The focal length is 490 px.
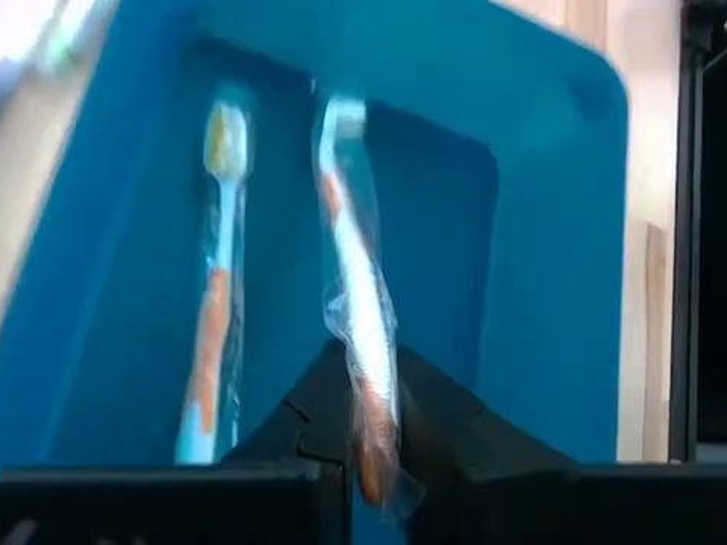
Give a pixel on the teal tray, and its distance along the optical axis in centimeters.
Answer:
[546,273], 20.8 centimeters

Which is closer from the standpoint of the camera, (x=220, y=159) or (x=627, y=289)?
(x=220, y=159)

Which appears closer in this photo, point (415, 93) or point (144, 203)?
point (144, 203)

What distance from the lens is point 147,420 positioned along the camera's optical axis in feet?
0.546

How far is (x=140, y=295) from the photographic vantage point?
0.174m

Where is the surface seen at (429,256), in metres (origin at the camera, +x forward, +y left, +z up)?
(0.230, -0.030, 0.007)

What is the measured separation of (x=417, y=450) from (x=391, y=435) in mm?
10

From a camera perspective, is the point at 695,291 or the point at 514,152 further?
the point at 695,291

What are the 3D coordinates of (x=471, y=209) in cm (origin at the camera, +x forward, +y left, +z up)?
(24.4, -5.2, 3.1)

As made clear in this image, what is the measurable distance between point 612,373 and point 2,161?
225 millimetres

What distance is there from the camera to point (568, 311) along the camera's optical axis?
19.4cm

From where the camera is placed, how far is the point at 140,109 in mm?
180

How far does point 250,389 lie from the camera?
185 mm

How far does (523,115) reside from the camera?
0.234 m

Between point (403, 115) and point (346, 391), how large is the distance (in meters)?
0.186

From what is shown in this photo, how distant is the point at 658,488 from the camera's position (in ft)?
0.122

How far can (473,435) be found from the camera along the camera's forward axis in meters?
0.067

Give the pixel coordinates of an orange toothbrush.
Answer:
(356, 324)

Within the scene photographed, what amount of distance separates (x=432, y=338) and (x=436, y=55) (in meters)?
0.122
